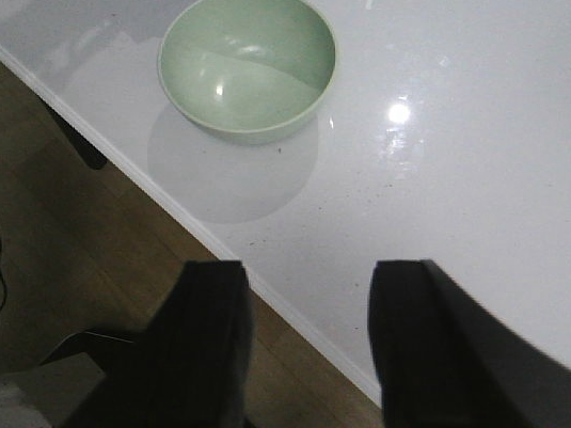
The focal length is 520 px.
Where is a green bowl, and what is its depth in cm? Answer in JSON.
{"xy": [248, 57], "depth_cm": 45.7}
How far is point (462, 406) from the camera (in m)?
0.07
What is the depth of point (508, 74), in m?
0.45
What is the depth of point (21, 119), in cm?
127.2
